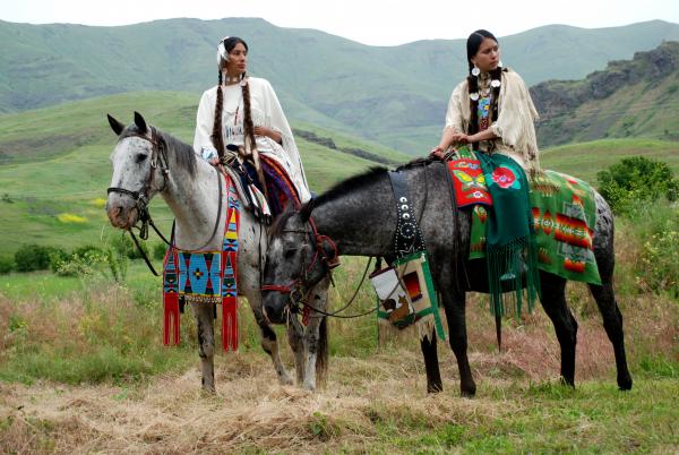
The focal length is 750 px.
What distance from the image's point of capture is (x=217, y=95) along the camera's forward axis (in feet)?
22.3

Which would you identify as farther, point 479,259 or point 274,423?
point 479,259

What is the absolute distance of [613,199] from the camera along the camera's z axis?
664 inches

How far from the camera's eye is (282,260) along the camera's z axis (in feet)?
17.4

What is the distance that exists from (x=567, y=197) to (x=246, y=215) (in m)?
2.65

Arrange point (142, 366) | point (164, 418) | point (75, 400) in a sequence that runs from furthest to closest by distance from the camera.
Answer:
point (142, 366) > point (75, 400) > point (164, 418)

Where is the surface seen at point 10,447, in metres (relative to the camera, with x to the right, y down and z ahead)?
(-2.16, 1.45, 4.91)

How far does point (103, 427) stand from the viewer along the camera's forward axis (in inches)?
204

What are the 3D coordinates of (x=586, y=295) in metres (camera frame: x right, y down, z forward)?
(3.19, 0.88, 9.65)

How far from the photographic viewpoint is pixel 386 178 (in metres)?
5.77

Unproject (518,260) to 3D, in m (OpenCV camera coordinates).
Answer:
(1.39, 0.26, 5.80)

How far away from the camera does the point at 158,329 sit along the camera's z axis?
9258mm

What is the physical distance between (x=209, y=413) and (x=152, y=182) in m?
1.80

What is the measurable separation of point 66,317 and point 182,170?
4240mm

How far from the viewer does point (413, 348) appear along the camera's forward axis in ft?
28.6

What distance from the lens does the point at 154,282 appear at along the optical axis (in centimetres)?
1244

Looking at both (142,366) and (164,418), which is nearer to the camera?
(164,418)

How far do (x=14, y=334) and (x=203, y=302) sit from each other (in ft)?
12.2

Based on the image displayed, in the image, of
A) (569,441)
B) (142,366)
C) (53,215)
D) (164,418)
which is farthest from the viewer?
(53,215)

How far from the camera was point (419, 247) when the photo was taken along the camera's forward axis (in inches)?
218

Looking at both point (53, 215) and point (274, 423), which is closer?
point (274, 423)

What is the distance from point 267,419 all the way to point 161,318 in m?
5.00

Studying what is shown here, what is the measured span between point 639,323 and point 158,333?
5607mm
